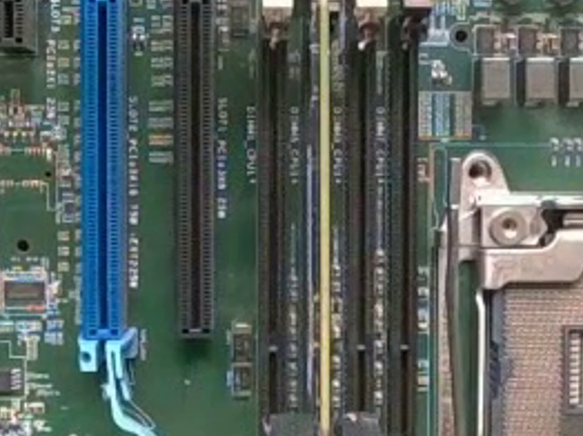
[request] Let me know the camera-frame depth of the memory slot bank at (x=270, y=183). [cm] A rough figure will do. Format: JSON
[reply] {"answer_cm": 20}
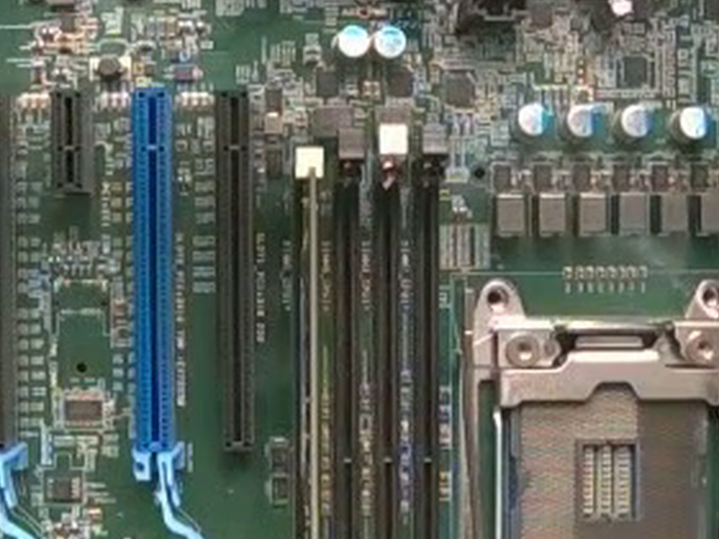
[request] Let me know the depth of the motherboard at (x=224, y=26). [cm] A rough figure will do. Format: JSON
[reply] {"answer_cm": 26}
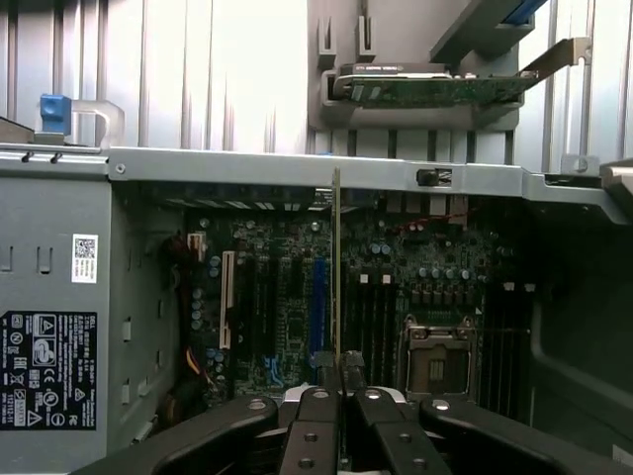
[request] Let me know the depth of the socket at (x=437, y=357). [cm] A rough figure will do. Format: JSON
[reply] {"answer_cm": 37}
